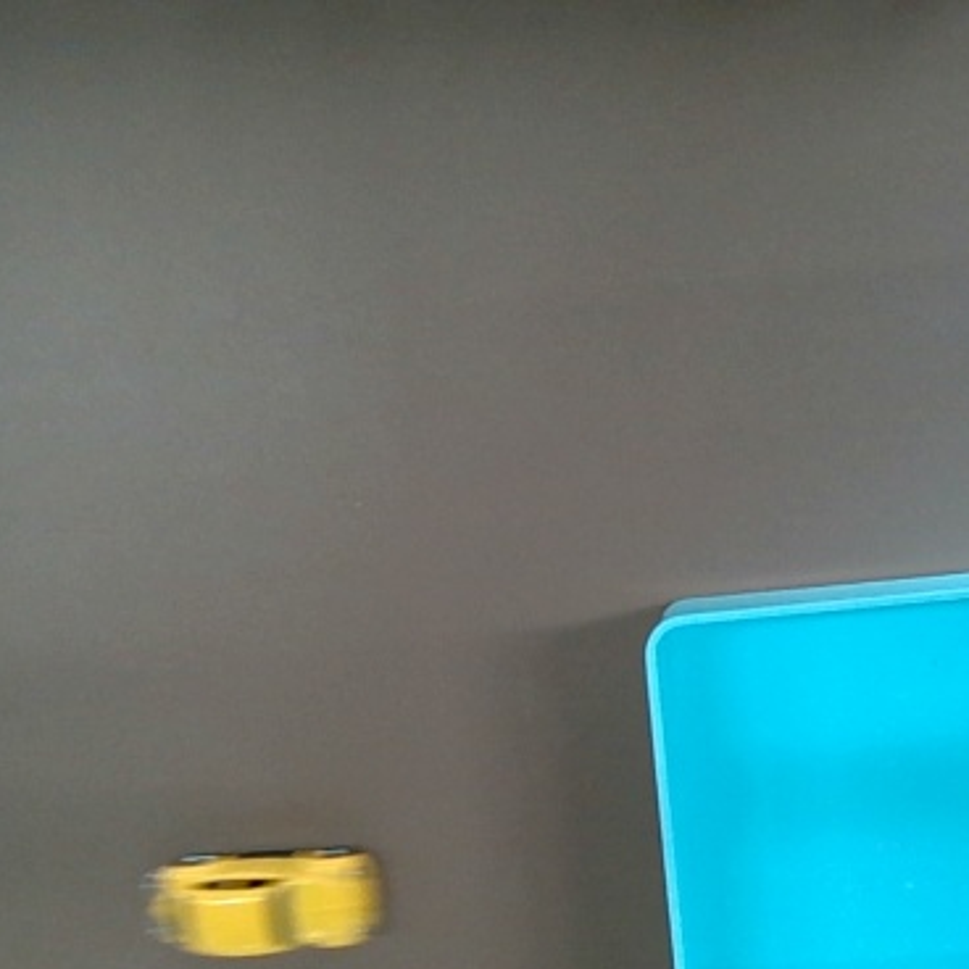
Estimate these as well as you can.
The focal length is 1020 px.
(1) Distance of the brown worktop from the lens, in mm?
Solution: 465 mm
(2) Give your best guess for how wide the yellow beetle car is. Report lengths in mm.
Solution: 50 mm
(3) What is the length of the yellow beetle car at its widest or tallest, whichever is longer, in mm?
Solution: 123 mm
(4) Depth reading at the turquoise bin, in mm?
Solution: 504 mm
